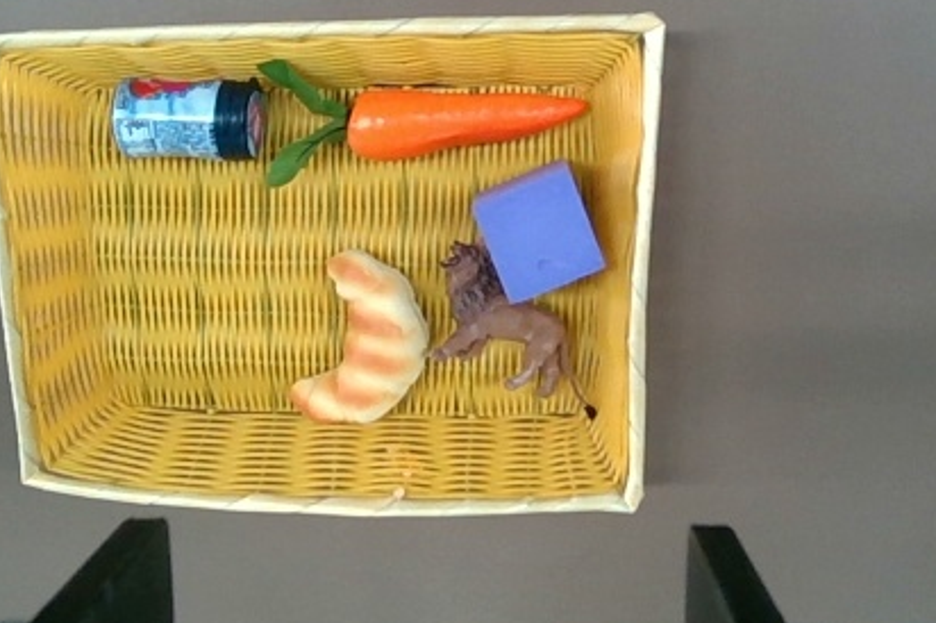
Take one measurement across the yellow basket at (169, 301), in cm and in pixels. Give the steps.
True size ≈ 29.1 cm
Opposite edges: (314, 24), (323, 510)
Size in the image = sqrt((323 - 314)^2 + (510 - 24)^2) = 486 px
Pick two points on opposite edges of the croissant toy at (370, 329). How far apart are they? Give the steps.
True size ≈ 10.5 cm
Opposite edges: (344, 422), (389, 267)
Size in the image = sqrt((389 - 344)^2 + (422 - 267)^2) = 161 px
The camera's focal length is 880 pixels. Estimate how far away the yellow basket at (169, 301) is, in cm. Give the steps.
Distance = focal length * true size / size in the image = 880 * 29.1 / 486 = 52.7 cm
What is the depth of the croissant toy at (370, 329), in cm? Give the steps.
Distance = focal length * true size / size in the image = 880 * 10.5 / 161 = 57.4 cm
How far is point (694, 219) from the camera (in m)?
0.558
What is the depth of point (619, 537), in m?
0.605
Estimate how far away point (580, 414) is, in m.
0.572
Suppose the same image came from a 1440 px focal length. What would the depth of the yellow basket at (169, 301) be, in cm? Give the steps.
Distance = focal length * true size / size in the image = 1440 * 29.1 / 486 = 86.2 cm
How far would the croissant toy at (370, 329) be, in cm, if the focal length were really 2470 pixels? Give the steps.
Distance = focal length * true size / size in the image = 2470 * 10.5 / 161 = 161.1 cm
